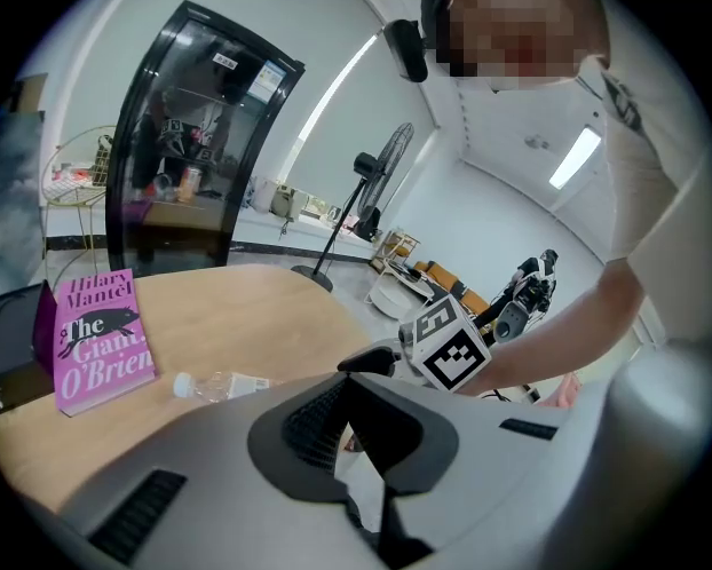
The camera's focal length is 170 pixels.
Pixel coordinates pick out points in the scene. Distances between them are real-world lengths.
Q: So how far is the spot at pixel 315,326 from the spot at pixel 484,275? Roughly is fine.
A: 3.4 metres.
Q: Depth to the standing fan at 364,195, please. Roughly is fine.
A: 1.2 metres.
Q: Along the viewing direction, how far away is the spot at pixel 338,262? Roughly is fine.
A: 2.3 metres.
